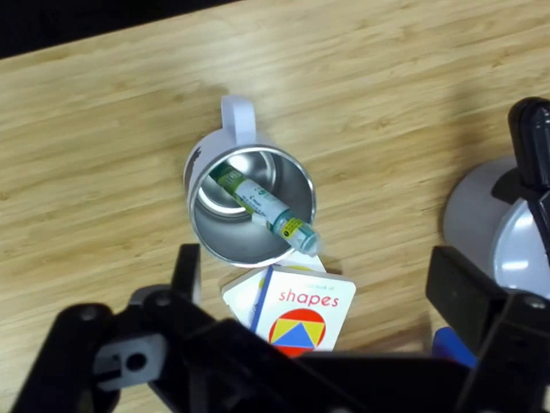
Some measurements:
In this image, the depth of the marker near (262, 203) is roughly 0.302 metres.
In this image, the depth of the mug near (239, 241) is roughly 0.331 metres.
In this image, the depth of the point at (344, 152) is roughly 0.396 metres.
In this image, the depth of the point at (91, 267) is roughly 0.372 metres.
In this image, the depth of the point at (250, 111) is roughly 0.283 metres.
In this image, the depth of the point at (434, 188) is roughly 0.433 metres.
The Euclidean distance from the point at (238, 213) to the marker near (262, 203) measures 0.075 metres.
The estimated distance from the point at (157, 36) to the mug near (239, 241) is 0.173 metres.
